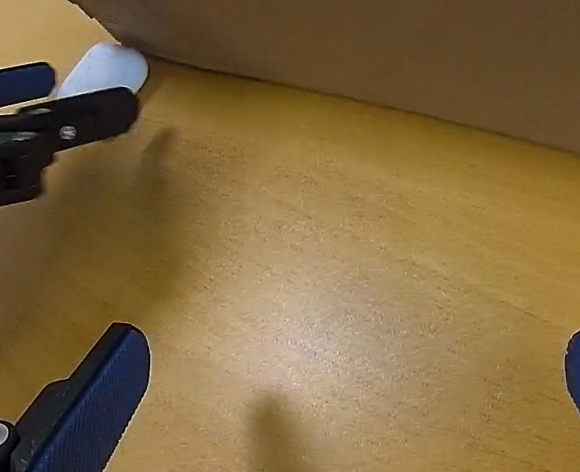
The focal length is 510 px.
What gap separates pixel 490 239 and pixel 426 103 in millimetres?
47

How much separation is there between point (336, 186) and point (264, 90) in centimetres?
5.7

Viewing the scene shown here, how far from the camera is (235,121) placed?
0.642ft

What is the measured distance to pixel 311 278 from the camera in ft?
0.518

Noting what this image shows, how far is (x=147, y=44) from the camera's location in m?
0.211

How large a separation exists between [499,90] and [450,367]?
0.077 meters

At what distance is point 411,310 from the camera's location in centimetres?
14.2

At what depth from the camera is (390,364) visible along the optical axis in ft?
0.452

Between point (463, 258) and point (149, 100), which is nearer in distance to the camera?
point (463, 258)

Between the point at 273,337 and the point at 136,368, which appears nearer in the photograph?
the point at 136,368

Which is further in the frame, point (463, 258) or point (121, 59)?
point (121, 59)

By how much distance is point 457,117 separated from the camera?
149mm

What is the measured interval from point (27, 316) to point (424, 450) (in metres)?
0.168

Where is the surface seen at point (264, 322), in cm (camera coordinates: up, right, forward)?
(-2.7, -0.8, 15.7)

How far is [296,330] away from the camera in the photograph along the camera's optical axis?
15.2 cm

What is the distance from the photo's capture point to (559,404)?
0.115 meters

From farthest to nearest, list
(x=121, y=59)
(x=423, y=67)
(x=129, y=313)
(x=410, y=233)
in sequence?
(x=121, y=59), (x=129, y=313), (x=410, y=233), (x=423, y=67)

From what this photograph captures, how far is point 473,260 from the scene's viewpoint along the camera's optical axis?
0.462ft

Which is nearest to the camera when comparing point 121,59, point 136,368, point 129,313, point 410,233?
point 136,368

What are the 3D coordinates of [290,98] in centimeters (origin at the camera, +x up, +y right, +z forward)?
(5.3, 0.0, 19.0)

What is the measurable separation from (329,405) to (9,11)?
0.404 meters

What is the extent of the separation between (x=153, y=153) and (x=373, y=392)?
0.132 meters

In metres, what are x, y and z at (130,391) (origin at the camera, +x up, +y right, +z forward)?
(-0.034, -0.035, 0.102)
